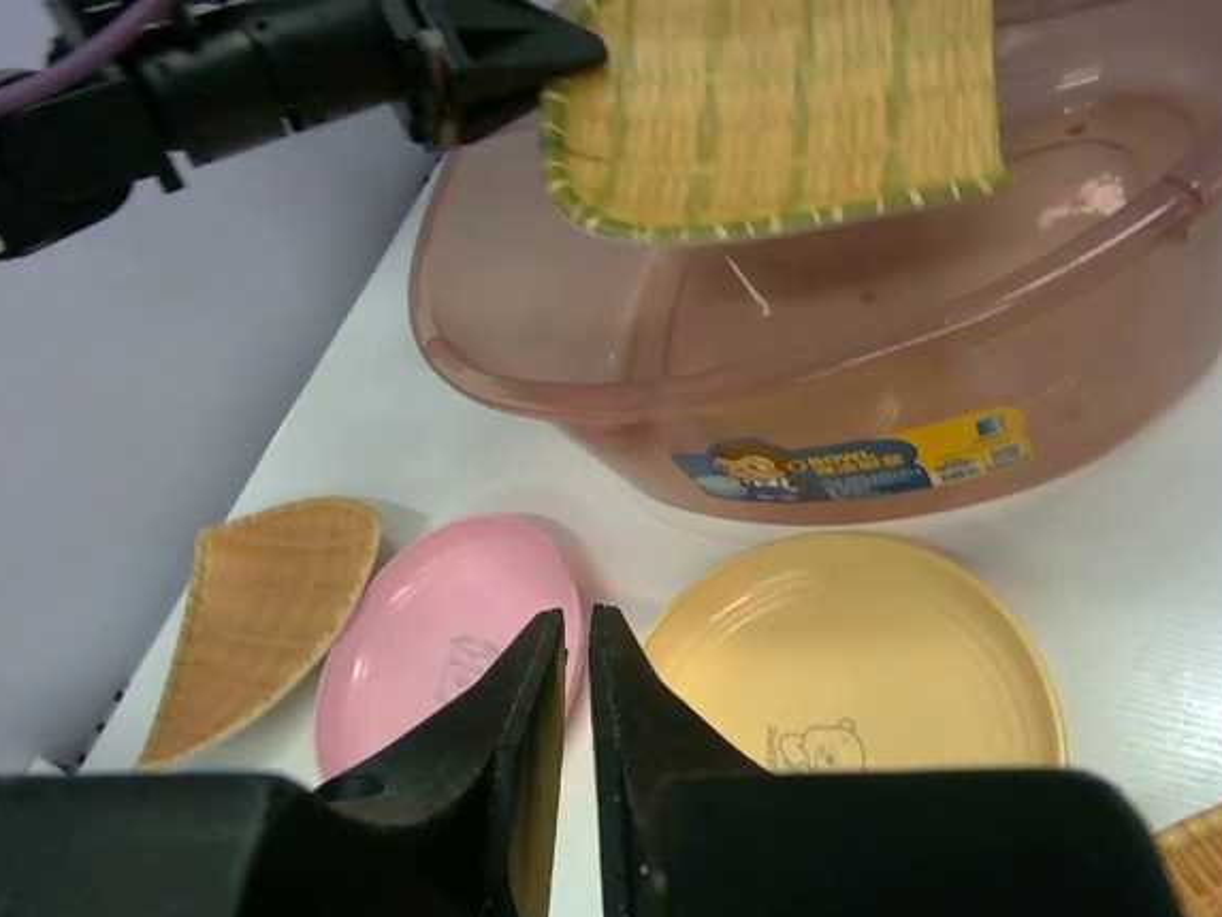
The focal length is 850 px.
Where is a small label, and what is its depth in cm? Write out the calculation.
Position in the image: (975, 446)
Edges: (696, 481), (1029, 441)
Size in the image = sqrt((1029 - 696)^2 + (481 - 441)^2) = 335 px
Real size: about 13.8 cm
Distance from the camera = focal length * real size / size in the image = 850 * 13.8 / 335 = 35.0 cm
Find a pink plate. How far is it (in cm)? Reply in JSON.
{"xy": [448, 602], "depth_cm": 53.4}
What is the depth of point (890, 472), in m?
0.344
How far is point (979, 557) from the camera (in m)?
0.371
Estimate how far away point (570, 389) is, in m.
0.331
